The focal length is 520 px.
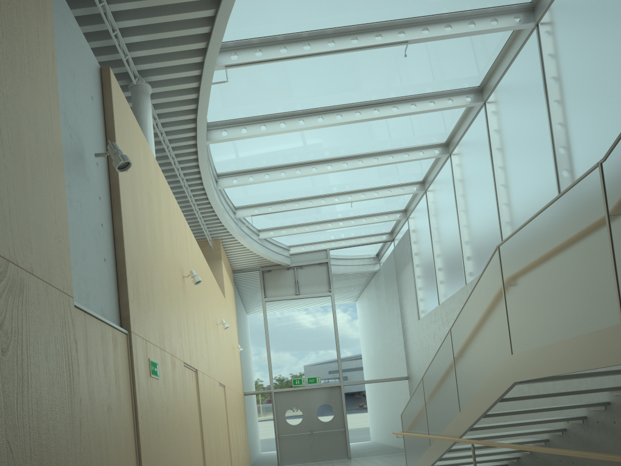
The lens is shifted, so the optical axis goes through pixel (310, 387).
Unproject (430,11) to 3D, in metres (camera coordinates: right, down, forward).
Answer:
(1.46, -4.58, 6.28)

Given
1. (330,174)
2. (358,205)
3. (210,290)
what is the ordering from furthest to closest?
1. (358,205)
2. (330,174)
3. (210,290)

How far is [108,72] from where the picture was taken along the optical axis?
396 cm

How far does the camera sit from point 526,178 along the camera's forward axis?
7.17 meters

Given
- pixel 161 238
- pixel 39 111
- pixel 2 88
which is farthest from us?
pixel 161 238

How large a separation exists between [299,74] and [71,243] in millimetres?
5438

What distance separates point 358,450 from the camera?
1459 centimetres

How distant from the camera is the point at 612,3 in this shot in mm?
5148

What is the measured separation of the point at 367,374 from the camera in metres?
14.7

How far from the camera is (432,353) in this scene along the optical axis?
12.2 metres

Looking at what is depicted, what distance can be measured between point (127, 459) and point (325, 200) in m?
9.35

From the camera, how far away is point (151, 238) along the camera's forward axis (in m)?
4.80

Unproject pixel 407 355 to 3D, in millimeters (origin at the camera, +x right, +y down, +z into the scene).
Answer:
(2747, -909, 14631)

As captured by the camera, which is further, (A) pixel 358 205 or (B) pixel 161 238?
(A) pixel 358 205

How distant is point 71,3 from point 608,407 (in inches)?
267

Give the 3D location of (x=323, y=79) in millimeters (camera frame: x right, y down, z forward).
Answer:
(184, -4334, 7265)

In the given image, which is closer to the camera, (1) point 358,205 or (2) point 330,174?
(2) point 330,174

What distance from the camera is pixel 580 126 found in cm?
585

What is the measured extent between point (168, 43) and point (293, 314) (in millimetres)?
9496

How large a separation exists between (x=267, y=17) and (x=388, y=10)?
1455 mm

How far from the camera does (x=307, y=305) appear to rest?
14784mm

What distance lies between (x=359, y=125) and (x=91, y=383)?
7512 mm

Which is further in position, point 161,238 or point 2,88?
point 161,238
